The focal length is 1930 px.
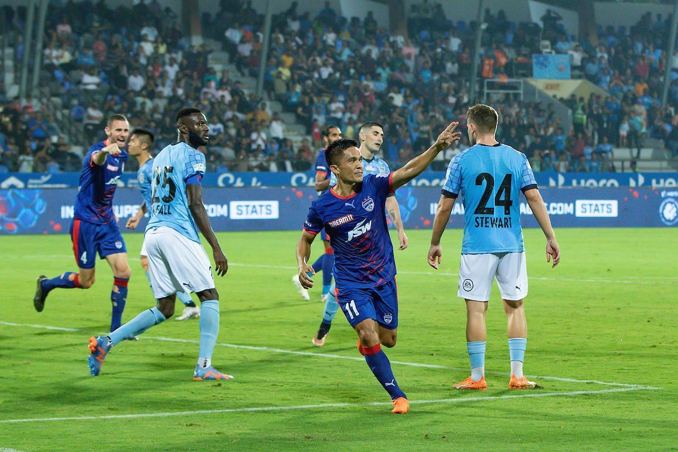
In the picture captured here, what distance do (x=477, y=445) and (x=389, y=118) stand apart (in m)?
58.1

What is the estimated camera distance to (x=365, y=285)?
1362cm

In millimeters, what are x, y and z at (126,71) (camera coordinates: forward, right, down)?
(62066, -6811, -4961)

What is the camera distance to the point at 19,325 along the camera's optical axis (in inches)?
871

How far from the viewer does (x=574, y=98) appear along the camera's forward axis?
7632 centimetres

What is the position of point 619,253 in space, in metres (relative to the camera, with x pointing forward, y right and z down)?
(40.72, 5.91, 0.59)

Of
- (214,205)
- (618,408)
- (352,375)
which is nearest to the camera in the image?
(618,408)

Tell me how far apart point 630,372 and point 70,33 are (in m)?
48.6

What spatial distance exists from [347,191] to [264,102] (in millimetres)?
50029

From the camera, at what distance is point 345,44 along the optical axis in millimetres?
73734

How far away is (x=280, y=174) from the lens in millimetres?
57074

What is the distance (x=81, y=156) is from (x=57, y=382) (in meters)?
41.3

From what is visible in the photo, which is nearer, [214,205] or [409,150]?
[214,205]

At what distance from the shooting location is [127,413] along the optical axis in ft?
42.9

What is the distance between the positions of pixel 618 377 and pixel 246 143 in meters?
45.7

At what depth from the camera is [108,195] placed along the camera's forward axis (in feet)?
66.5

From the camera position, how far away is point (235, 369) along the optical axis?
654 inches

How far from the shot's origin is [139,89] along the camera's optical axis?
6177 centimetres

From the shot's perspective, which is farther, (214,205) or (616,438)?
(214,205)

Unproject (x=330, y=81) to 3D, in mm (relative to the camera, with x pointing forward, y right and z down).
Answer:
(69945, -296, -5243)

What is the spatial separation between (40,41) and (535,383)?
44.0 m

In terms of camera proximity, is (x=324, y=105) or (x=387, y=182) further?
(x=324, y=105)

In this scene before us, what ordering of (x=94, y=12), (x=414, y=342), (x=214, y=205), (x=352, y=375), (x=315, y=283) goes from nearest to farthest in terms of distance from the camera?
(x=352, y=375), (x=414, y=342), (x=315, y=283), (x=214, y=205), (x=94, y=12)
